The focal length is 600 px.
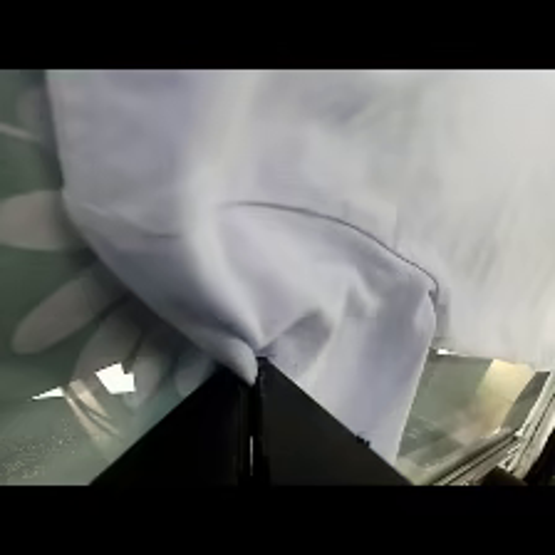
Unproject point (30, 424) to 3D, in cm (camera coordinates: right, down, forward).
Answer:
(-5.5, 3.3, 14.3)

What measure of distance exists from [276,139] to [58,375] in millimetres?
83

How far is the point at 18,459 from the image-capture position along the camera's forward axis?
0.145m

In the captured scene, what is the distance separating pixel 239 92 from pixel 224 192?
2.5 cm

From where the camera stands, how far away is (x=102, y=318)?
0.143m

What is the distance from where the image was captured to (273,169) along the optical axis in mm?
166

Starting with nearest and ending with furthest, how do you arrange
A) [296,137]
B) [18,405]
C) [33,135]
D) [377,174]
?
1. [33,135]
2. [18,405]
3. [296,137]
4. [377,174]

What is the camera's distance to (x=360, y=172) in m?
0.202

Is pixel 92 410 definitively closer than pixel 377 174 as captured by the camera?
Yes

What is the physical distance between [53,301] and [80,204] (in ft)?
0.075

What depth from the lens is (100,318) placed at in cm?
14.3

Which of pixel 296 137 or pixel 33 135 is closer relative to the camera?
pixel 33 135

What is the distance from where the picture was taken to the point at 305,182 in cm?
17.8

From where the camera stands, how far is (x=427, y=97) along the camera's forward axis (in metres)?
0.211

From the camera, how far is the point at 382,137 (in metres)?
0.202

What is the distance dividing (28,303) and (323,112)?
0.322 ft

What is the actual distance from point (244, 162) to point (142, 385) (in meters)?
0.066

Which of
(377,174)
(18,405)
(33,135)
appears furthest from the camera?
(377,174)

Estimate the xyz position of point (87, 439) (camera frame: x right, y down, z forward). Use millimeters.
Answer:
(-46, 41, 159)

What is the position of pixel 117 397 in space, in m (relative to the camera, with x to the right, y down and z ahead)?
(-0.038, 0.030, 0.159)

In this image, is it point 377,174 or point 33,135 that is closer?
point 33,135

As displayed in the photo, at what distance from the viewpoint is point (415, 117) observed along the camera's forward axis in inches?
8.30
